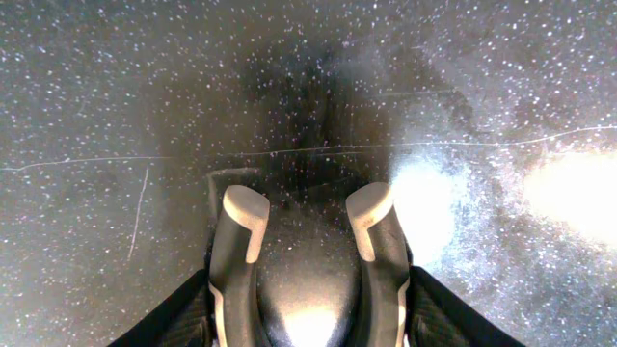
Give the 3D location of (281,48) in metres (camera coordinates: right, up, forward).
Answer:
(-0.005, 0.032, 0.079)

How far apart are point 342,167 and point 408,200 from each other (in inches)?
0.87

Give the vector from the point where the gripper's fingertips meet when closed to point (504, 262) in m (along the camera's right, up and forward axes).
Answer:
(0.064, 0.008, 0.002)

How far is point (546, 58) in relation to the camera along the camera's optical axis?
0.08 m

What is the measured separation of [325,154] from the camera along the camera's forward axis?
87mm

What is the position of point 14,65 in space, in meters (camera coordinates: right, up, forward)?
(-0.073, 0.028, 0.079)

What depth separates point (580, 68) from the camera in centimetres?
8.2

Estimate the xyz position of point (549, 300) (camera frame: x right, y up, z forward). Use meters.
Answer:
(0.082, -0.042, 0.102)

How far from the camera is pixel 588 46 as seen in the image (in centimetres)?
8.1

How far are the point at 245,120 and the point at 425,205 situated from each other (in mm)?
57

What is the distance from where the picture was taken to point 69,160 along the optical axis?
86 millimetres

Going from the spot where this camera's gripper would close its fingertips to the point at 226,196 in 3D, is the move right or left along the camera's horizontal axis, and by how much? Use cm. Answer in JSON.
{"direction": "left", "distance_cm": 2.0}

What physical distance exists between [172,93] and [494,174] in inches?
3.65

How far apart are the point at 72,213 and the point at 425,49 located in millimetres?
109

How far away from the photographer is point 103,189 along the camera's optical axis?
3.49 inches

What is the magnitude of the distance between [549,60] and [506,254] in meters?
0.06

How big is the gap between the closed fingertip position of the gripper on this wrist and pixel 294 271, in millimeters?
6

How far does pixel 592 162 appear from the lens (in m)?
0.09

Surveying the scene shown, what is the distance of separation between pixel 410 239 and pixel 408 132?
0.03 metres

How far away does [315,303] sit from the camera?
0.327ft

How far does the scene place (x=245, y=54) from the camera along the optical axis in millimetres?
79
